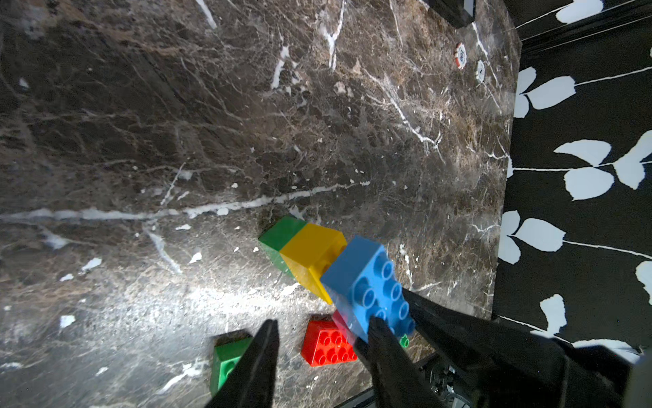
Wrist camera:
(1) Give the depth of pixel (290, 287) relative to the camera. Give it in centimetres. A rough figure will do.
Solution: 22cm
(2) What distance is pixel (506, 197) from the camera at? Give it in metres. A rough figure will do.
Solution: 0.66m
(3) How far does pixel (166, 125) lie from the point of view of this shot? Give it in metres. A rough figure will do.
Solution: 0.15m
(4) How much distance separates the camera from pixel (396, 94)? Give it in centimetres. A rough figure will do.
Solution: 30cm
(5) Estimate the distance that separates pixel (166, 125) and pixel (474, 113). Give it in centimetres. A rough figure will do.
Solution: 53cm
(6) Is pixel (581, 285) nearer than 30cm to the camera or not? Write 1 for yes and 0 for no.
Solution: 0
